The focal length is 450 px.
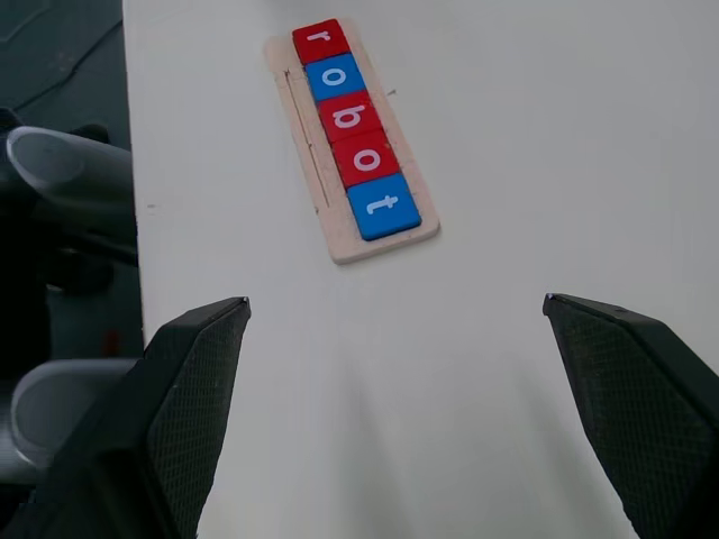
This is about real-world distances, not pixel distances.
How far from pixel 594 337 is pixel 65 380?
454 mm

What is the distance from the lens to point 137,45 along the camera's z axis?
34.3 centimetres

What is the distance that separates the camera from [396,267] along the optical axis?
0.26 m

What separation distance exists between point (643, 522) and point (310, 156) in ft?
0.84

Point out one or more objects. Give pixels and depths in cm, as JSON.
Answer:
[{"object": "tray", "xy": [303, 126], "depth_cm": 29.6}]

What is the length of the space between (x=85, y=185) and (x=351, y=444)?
1.428 feet

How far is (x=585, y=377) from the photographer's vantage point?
0.284 feet

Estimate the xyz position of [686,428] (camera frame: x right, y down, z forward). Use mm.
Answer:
(46, 22, 61)

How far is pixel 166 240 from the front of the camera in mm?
275

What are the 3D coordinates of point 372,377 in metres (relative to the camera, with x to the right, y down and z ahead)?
(0.009, 0.057, 0.232)

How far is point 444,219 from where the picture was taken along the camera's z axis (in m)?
0.27

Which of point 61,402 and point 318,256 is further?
point 61,402

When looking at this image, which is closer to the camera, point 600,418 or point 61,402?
point 600,418

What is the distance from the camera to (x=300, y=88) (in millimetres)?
310

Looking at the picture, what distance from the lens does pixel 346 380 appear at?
0.23m

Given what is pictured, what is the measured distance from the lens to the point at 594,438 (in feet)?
0.27

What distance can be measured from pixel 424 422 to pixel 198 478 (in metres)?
0.17

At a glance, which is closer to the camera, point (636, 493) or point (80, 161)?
point (636, 493)
